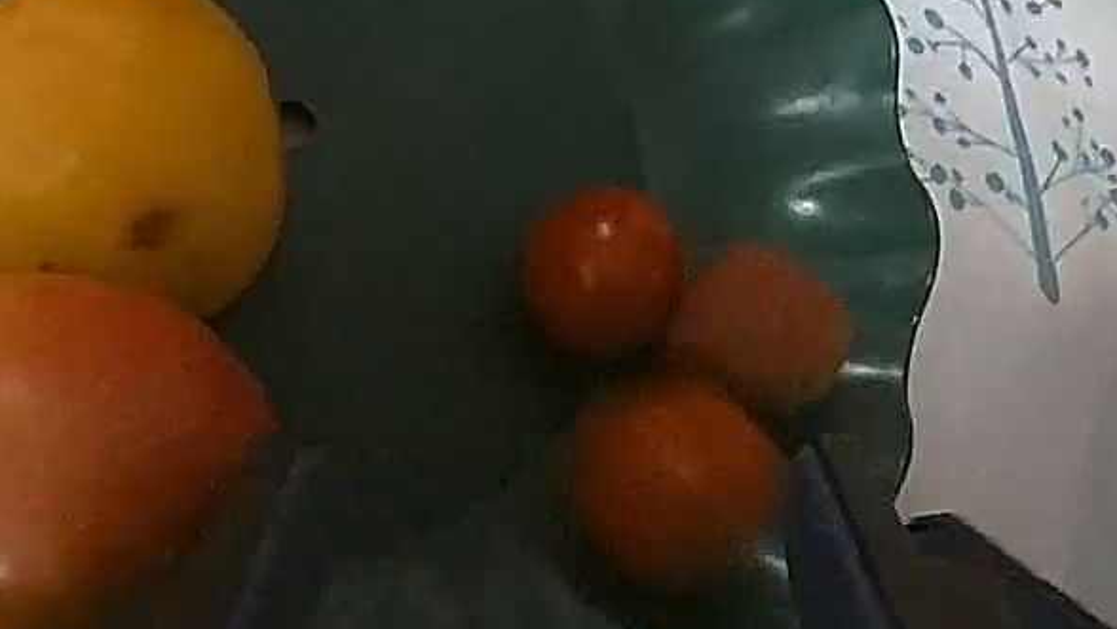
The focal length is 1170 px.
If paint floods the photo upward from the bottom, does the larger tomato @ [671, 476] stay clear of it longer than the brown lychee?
No
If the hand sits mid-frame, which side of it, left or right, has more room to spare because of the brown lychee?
Left
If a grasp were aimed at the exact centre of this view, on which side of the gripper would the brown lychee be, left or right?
Right
